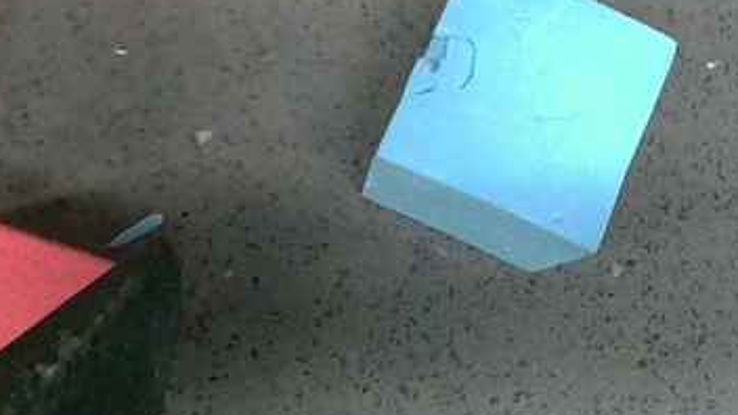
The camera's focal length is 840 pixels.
Along the approach direction, how far is the blue block near column 527, row 99 past the fingertips?
(A) 2.3 centimeters (B) 10.0 centimeters (C) 4.8 centimeters
B
